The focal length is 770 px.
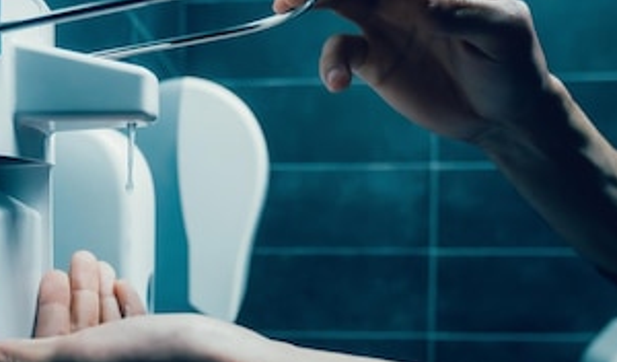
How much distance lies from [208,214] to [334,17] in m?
1.12

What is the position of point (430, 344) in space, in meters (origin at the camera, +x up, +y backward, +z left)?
(-0.43, -2.07, -0.32)

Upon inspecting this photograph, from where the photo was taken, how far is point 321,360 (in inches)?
20.4

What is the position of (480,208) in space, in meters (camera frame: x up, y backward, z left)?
(-0.08, -2.10, -0.44)

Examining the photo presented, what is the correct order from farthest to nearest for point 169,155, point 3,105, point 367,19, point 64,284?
point 169,155, point 367,19, point 64,284, point 3,105

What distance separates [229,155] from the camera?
1.10 m

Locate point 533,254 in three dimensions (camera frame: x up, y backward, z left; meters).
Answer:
(-0.19, -2.10, -0.57)

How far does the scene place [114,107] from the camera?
0.46 meters

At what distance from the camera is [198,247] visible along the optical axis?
110 centimetres

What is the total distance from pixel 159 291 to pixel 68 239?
0.47m

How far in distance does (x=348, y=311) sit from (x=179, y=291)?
1.04 m

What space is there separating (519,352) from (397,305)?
0.33 m

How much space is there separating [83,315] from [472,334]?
1689mm

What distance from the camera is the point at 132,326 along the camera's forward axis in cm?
46

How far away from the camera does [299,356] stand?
0.51 m

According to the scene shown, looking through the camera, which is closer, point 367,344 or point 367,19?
point 367,19

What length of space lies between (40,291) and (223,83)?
1.62 m

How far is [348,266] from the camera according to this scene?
2.08 metres

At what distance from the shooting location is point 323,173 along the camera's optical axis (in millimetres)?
2088

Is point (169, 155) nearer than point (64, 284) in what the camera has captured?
No

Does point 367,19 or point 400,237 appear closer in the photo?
point 367,19

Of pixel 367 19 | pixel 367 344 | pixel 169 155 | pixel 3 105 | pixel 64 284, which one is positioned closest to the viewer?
pixel 3 105

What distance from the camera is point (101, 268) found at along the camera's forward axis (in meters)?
0.57
